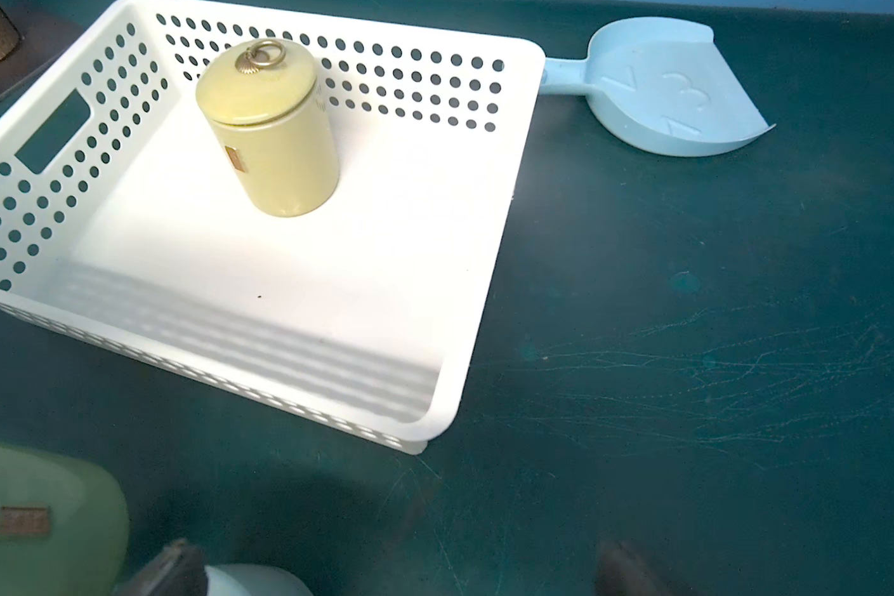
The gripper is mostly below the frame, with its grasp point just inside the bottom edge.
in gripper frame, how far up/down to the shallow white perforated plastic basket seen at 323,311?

3.4 cm down

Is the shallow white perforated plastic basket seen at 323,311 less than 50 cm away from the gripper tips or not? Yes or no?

yes

